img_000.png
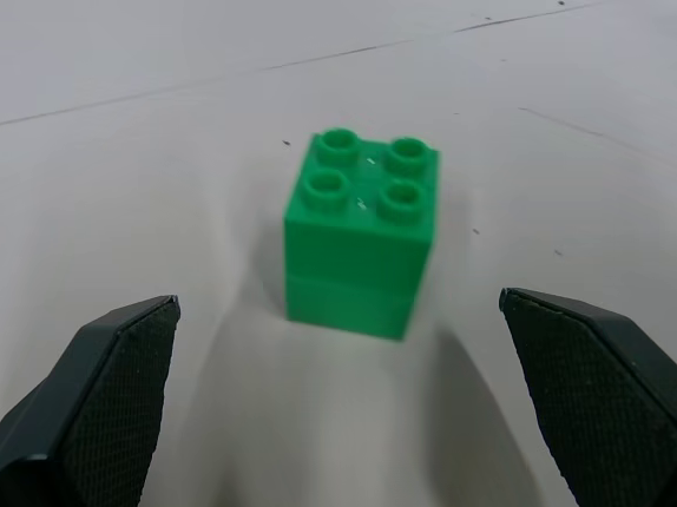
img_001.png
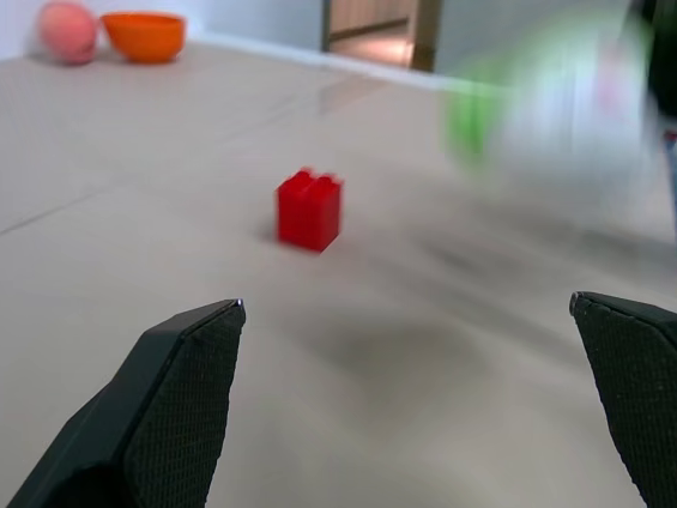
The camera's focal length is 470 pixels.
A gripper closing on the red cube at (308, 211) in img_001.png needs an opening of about 38 mm.
